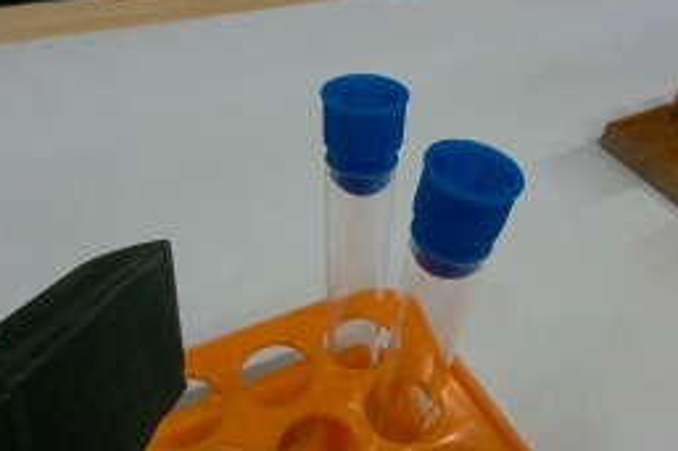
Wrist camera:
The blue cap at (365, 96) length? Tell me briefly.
About 0.9 in.
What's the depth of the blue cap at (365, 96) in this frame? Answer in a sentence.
The depth is 4.3 in.
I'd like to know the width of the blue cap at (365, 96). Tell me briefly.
Best guess: 0.6 in.
